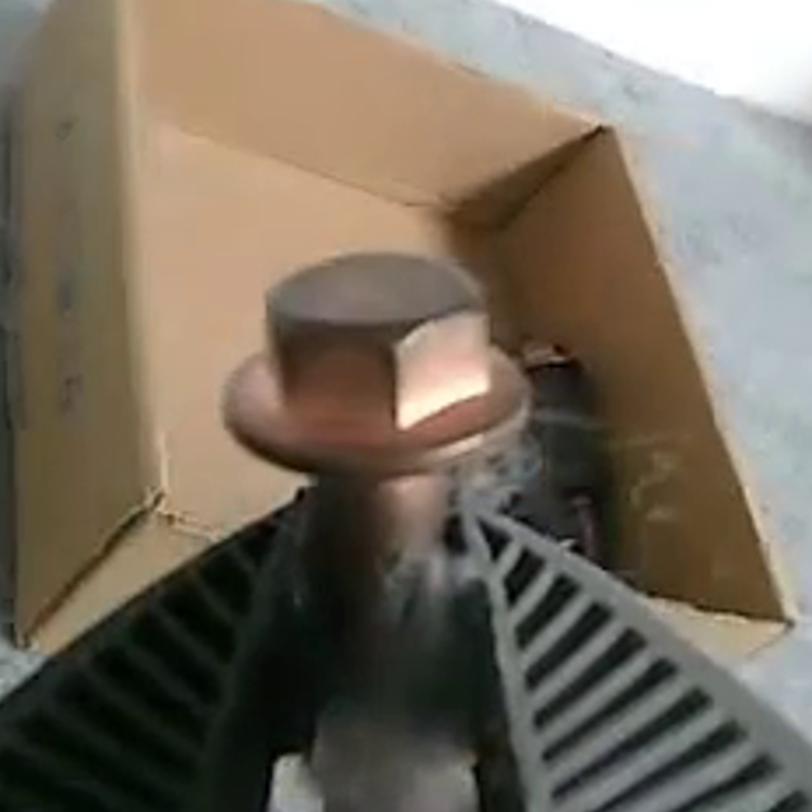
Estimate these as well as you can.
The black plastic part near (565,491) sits 374 mm from the camera.
